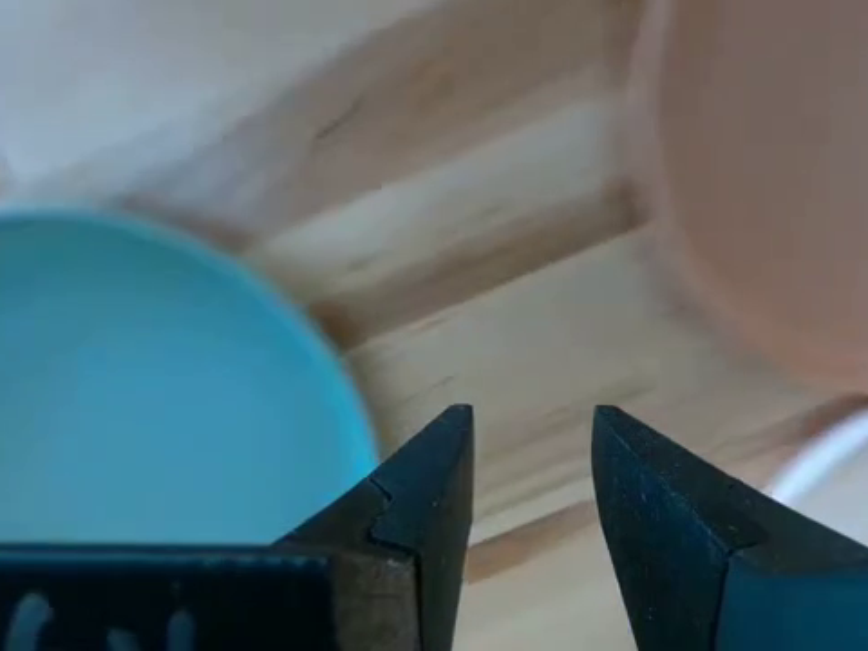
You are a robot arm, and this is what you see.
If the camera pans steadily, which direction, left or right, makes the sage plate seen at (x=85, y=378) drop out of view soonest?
Right
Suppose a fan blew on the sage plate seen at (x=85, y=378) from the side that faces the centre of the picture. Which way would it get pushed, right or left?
Left
